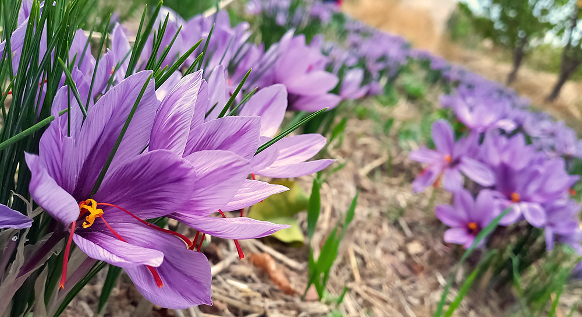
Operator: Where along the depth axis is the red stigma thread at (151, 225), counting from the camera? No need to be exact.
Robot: about 11 centimeters
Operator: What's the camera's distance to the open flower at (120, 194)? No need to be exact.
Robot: about 11 centimeters
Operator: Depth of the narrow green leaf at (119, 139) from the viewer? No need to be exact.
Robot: about 10 centimeters
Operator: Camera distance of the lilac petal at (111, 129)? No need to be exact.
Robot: about 11 centimeters
